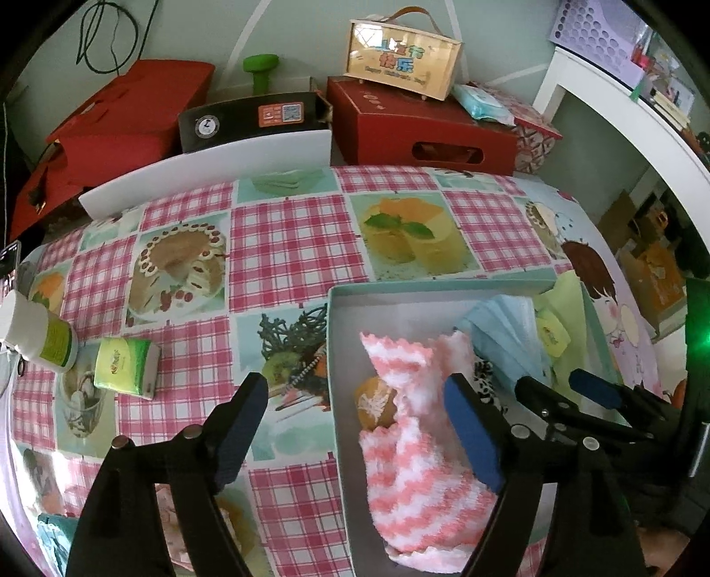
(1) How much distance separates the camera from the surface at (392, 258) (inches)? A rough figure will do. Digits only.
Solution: 10
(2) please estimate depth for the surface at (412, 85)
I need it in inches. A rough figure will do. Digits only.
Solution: 15
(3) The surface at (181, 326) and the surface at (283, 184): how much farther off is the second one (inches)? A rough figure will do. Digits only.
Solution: 3
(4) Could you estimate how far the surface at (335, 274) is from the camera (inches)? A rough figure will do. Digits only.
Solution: 9
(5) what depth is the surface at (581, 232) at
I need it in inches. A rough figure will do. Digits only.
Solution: 12
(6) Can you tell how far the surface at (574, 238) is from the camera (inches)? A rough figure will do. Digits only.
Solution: 12
